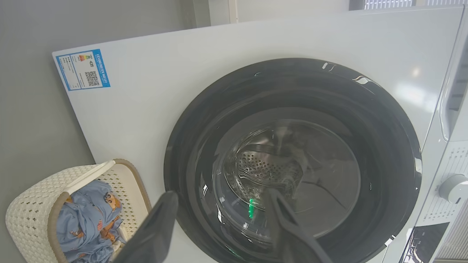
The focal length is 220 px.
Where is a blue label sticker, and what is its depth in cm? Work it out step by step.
Pixel: (82, 66)
Edges: (79, 52), (86, 89)
Apparent size = √((86 - 79)² + (89 - 52)²) = 38 px
Actual size ≈ 6.3 cm
Depth = focal length × actual size / apparent size = 220 × 6.3 / 38 = 36.5 cm
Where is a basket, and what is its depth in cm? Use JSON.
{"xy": [32, 213], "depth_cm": 30.8}
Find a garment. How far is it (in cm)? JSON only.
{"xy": [88, 218], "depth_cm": 40.8}
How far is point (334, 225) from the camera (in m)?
0.445
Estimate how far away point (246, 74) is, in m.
0.320
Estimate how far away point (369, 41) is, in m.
0.297
